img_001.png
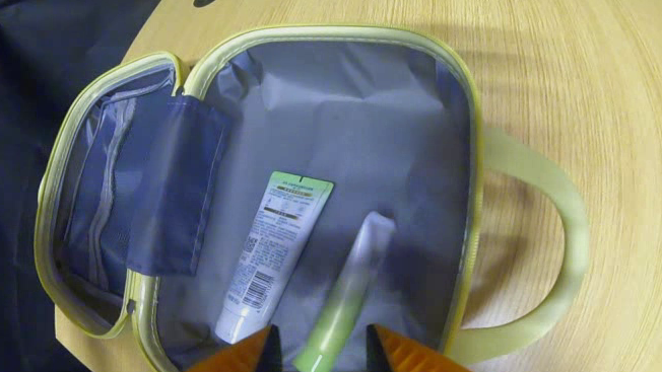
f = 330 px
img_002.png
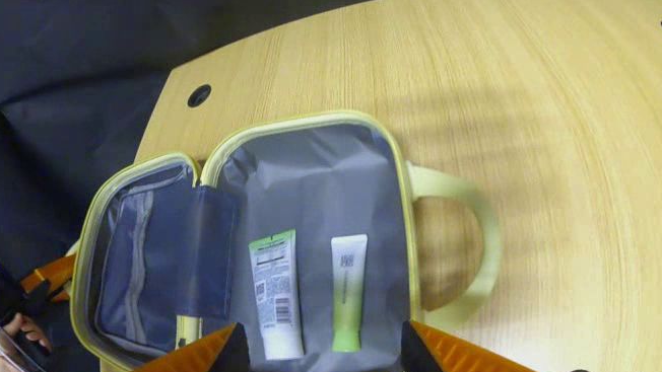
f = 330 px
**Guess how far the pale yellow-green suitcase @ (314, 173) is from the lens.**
That's 36.1 centimeters.

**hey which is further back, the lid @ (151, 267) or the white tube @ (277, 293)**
The lid.

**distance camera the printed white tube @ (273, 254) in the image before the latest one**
I'd say 22.4 centimeters.

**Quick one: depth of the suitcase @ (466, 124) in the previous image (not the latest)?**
It's roughly 17.5 centimeters from the lens.

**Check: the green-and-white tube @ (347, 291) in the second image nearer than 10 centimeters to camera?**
no

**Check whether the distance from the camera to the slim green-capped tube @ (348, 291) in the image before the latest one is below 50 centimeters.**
yes

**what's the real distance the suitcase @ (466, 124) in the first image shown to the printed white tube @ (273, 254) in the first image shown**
Somewhere around 16.1 centimeters.

